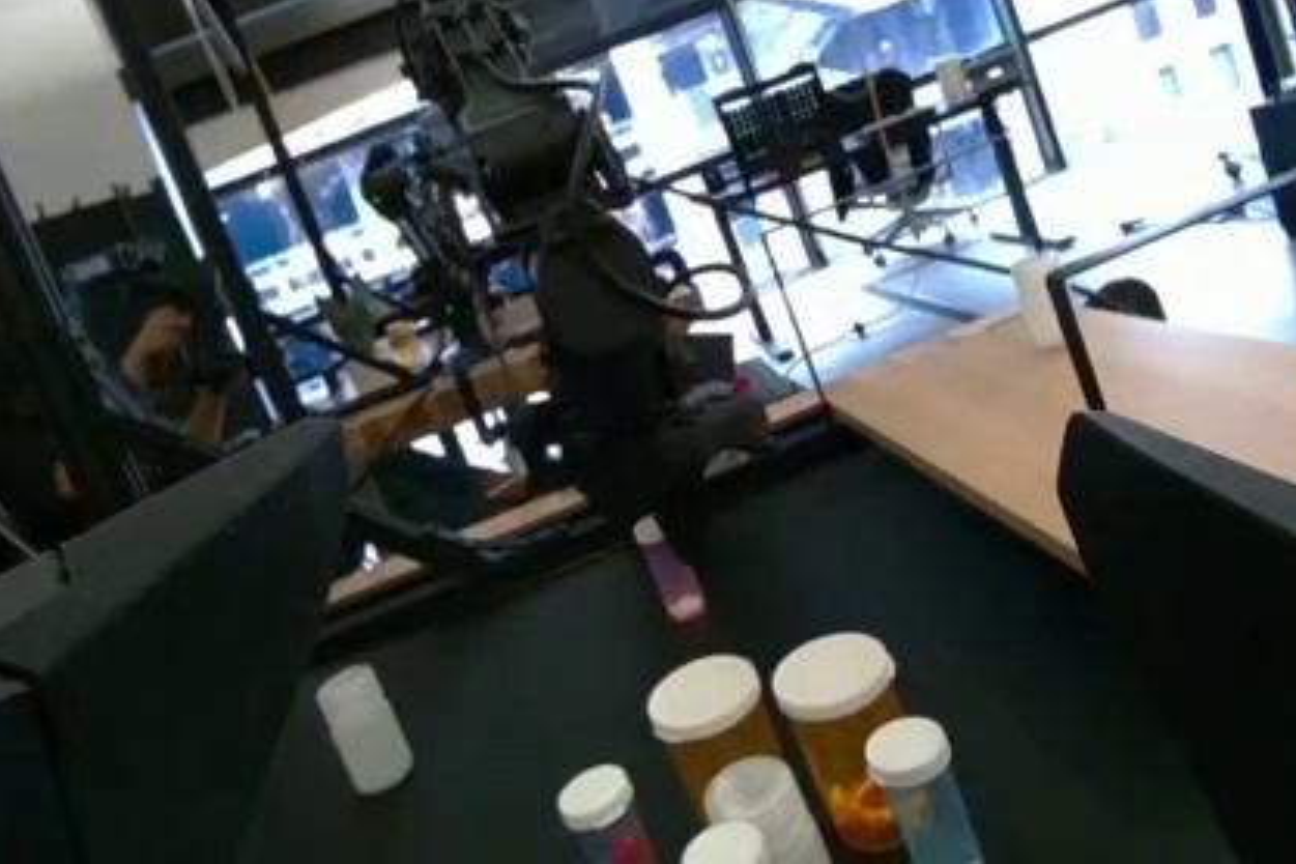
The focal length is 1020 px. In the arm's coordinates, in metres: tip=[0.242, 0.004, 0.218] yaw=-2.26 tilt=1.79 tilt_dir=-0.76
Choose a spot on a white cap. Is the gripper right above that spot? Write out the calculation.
White cap: pixel (834, 675)
Spot straight below the gripper: below the image
Error right in the image ≈ 0.008 m
Error up in the image ≈ 0.242 m
Image right, in the arm's axes = (cos(yaw), sin(yaw)) = (cos(-2.26), sin(-2.26)) = (-0.636, -0.772)
Image up, in the arm's axes = (-sin(yaw), cos(yaw)) = (0.772, -0.636)
Move = error right × image right + error up × image up = 0.008 × (-0.636, -0.772) + 0.242 × (0.772, -0.636) = (0.182, -0.160) m
Target = tip + move = (0.242, 0.004) + (0.182, -0.160) = (0.424, -0.156) m
Distance to move = √(0.182² + (-0.160)²) = 0.242 m
Lined up (within 0.02 m)? 0.242 ≥ 0.02, so no
